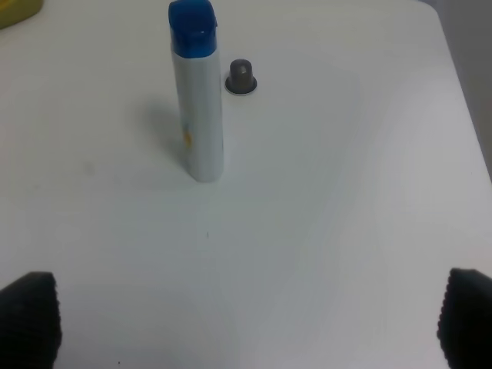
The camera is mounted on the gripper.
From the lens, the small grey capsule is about 50.1cm away.
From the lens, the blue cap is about 31.4cm away.
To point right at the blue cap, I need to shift 3.8cm to the left and 5.1cm up.
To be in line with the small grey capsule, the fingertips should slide 0.7cm to the left.
